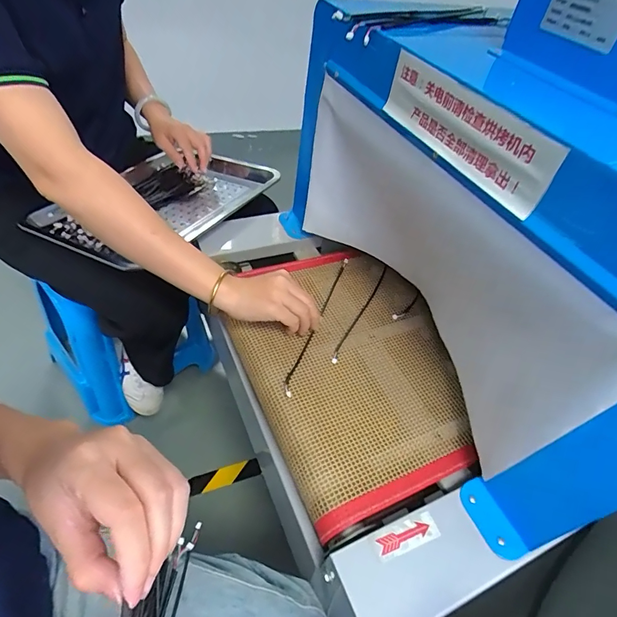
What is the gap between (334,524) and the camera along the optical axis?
0.42 m

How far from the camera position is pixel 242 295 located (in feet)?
1.73

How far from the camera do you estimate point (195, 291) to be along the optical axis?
20.86 inches

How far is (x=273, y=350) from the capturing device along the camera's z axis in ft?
1.86

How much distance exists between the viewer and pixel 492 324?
1.441 ft

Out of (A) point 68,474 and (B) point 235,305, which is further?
(B) point 235,305

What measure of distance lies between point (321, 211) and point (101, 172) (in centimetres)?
35.1

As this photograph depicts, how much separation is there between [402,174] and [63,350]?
0.95 metres

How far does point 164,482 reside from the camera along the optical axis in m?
0.21

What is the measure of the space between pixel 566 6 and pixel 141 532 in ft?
1.85

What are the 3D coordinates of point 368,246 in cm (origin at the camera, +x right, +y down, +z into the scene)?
(9.4, -9.8, 64.8)

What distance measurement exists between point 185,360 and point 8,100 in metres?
0.78

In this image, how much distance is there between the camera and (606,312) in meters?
0.29

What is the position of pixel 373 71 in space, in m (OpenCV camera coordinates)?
(0.076, -0.278, 0.480)

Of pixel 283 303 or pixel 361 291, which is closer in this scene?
pixel 283 303

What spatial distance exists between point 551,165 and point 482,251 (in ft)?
0.37

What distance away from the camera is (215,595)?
1.376 feet

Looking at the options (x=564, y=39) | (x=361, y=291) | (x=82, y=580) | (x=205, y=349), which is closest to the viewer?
(x=82, y=580)

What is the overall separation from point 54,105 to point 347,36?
0.36 meters

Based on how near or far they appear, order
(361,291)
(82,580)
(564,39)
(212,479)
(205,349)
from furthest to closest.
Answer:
(205,349)
(212,479)
(361,291)
(564,39)
(82,580)

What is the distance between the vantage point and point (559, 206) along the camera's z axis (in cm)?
30.3

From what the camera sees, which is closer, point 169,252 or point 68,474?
point 68,474

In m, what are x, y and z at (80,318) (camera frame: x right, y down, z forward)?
(-0.486, 0.022, 0.874)
